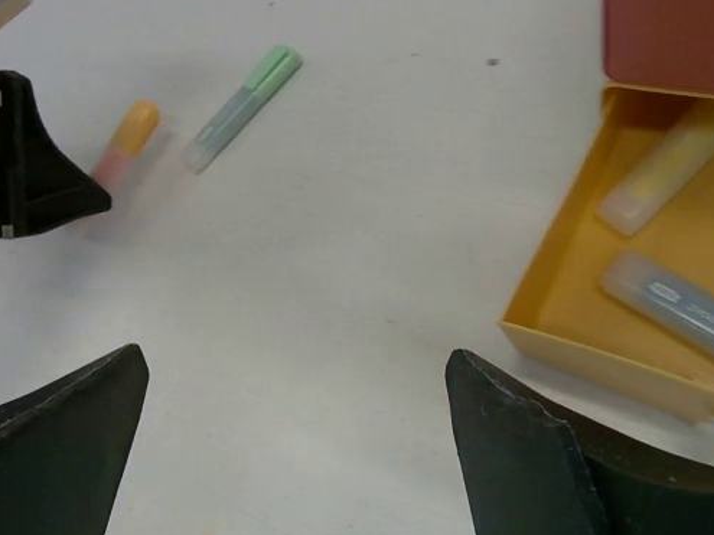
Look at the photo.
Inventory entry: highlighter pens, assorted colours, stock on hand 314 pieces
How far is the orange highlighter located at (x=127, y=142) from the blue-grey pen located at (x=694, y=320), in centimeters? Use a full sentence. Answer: The 3D distance between the orange highlighter located at (x=127, y=142) and the blue-grey pen located at (x=694, y=320) comes to 37.8 cm.
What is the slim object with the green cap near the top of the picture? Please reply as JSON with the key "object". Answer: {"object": "highlighter pen"}
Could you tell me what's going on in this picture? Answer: Dark gripper fingers hover over a pale surface where two pens lie at the upper left, one partly hidden by a black pointed object, while an open yellow box on the right holds more pens.
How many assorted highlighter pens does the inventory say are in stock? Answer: The inventory lists 314 pieces in stock.
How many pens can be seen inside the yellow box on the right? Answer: Two pens
